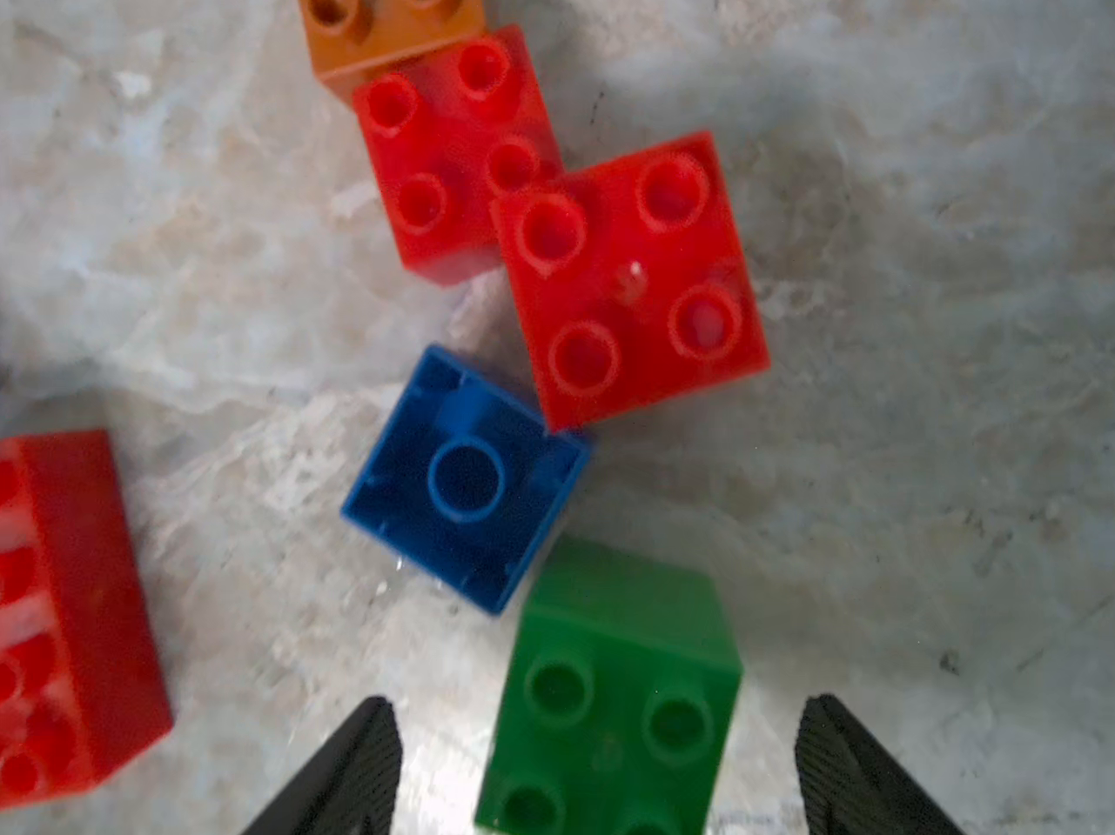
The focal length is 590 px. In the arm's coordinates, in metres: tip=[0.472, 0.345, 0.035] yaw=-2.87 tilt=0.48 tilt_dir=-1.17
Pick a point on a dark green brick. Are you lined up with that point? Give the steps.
Dark green brick: at (614, 776)
Spot straight below the gripper: (588, 730)
Gap right in the picture ≈ 0.004 m
Gap up in the picture ≈ 0.002 m
Picture right, in the arm's axes = (cos(yaw), sin(yaw)) = (cos(-2.87), sin(-2.87)) = (-0.963, -0.268)
Picture up, in the arm's axes = (-sin(yaw), cos(yaw)) = (0.268, -0.963)
Move = gap right * picture right + gap up * picture up = 0.004 * (-0.963, -0.268) + 0.002 * (0.268, -0.963) = (-0.003, -0.003) m
Target = tip + move = (0.472, 0.345) + (-0.003, -0.003) = (0.469, 0.342) m
Length of the move = sqrt((-0.003)^2 + (-0.003)^2) = 0.004 m
Lined up (within 0.02 m)? 0.004 < 0.02, so yes
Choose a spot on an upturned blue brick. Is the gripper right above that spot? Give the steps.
Upturned blue brick: at (465, 477)
Spot straight below the gripper: (588, 730)
Gap right in the picture ≈ -0.023 m
Gap up in the picture ≈ 0.037 m
Picture right, in the arm's axes = (cos(yaw), sin(yaw)) = (cos(-2.87), sin(-2.87)) = (-0.963, -0.268)
Picture up, in the arm's axes = (-sin(yaw), cos(yaw)) = (0.268, -0.963)
Move = gap right * picture right + gap up * picture up = -0.023 * (-0.963, -0.268) + 0.037 * (0.268, -0.963) = (0.032, -0.029) m
Target = tip + move = (0.472, 0.345) + (0.032, -0.029) = (0.504, 0.316) m
Length of the move = sqrt(0.032^2 + (-0.029)^2) = 0.043 m
Lined up (within 0.02 m)? 0.043 >= 0.02, so no
